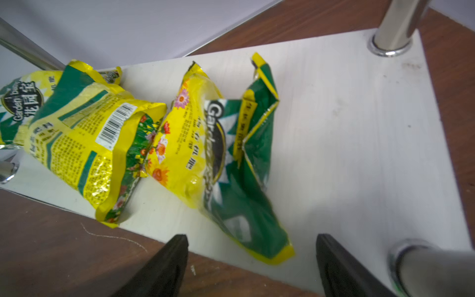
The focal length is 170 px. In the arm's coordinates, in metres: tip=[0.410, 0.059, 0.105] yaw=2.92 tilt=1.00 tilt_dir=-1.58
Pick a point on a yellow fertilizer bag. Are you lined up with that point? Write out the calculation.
Yellow fertilizer bag: pixel (93, 128)
Going straight down, the gripper lands at: (254, 245)
Error right in the picture ≈ -0.121 m
Error up in the picture ≈ 0.078 m
Picture right, in the arm's axes = (cos(yaw), sin(yaw)) = (cos(2.92), sin(2.92)) = (-0.976, 0.220)
Picture up, in the arm's axes = (-sin(yaw), cos(yaw)) = (-0.220, -0.976)
Move = error right × picture right + error up × picture up = -0.121 × (-0.976, 0.220) + 0.078 × (-0.220, -0.976) = (0.101, -0.103) m
Goal = tip + move = (0.410, 0.059) + (0.101, -0.103) = (0.511, -0.044) m
Length of the move = √(0.101² + (-0.103)²) = 0.144 m
Lined up (within 0.02 m)? 0.144 ≥ 0.02, so no
